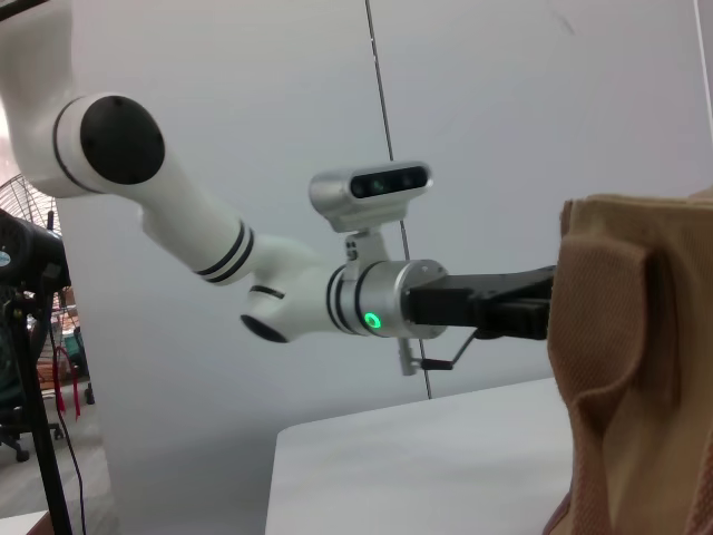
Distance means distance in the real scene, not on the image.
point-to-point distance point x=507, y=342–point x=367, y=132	32.1 cm
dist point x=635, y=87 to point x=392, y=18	31.6 cm
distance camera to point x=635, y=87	85.4 cm
